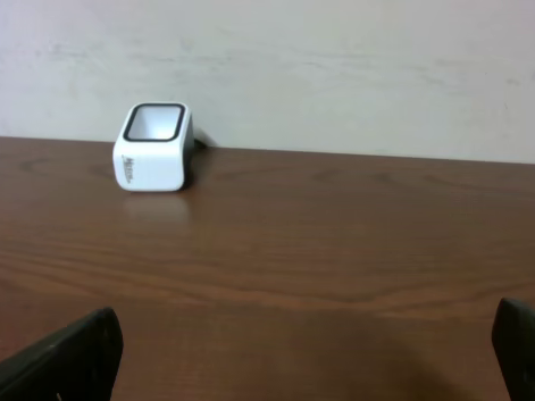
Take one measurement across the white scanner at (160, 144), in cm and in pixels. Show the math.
True span ≈ 12.6 cm
Endpoints: (160, 102), (160, 191)
Span in pixels = 191 - 102 = 89 px
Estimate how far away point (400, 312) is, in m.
0.323
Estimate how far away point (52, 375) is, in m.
0.069
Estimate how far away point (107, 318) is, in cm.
8.9
